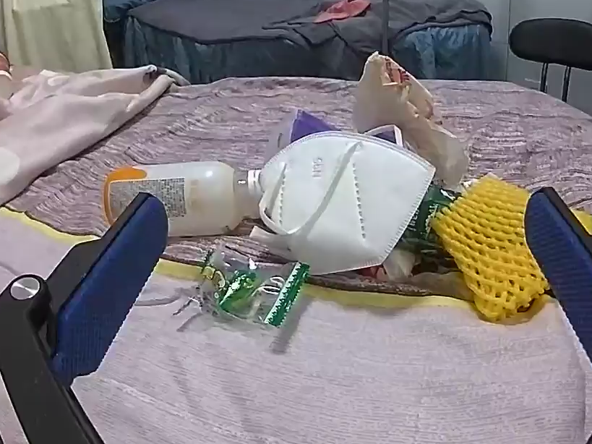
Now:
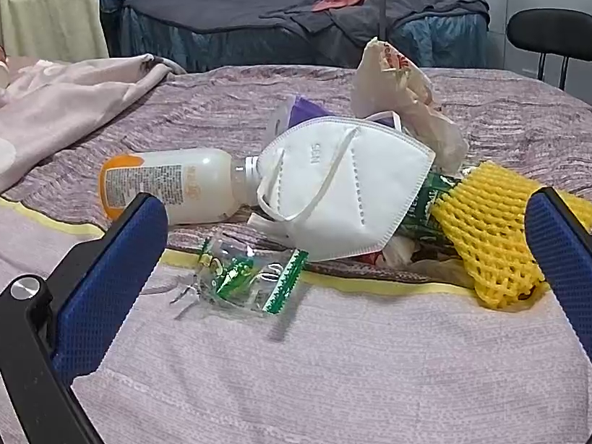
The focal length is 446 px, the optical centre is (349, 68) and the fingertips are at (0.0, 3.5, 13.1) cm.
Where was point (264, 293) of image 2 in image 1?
[266, 305]
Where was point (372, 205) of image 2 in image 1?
[373, 219]
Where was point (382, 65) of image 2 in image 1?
[383, 79]
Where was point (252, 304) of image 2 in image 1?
[254, 316]
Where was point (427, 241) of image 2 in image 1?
[428, 254]
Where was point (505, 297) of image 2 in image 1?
[504, 310]
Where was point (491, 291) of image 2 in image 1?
[491, 303]
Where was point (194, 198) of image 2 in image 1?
[196, 210]
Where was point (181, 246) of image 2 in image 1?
[184, 259]
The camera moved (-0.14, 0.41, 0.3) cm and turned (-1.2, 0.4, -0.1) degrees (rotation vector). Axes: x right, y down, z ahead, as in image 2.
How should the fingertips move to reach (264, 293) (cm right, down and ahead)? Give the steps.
Same point in image 1: (266, 305)
Lens distortion: too large to triangulate
Depth ≈ 23.4 cm
Right of the camera ≈ -5.0 cm
Down from the camera ≈ 13.2 cm
From the fingertips = (right, down, depth) − fingertips = (-5.0, 13.2, 23.4) − (0.0, 3.5, 13.1) = (-5.0, 9.7, 10.3) cm
Would the fingertips close on that exact spot? no
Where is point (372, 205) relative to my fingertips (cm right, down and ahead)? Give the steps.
Same point in image 1: (373, 219)
Lens distortion: small
Corrected for the turn = (373, 219) rotated by (1.2, -0.4, 0.1) degrees = (369, 209)
Disparity in y = 209 − 205 = 4 px, too small to triangulate
Depth ≈ 25.6 cm
Right of the camera ≈ 1.4 cm
Down from the camera ≈ 8.1 cm
From the fingertips = (right, down, depth) − fingertips = (1.4, 8.1, 25.6) − (0.0, 3.5, 13.1) = (1.4, 4.6, 12.5) cm
Would the fingertips close on that exact spot? no
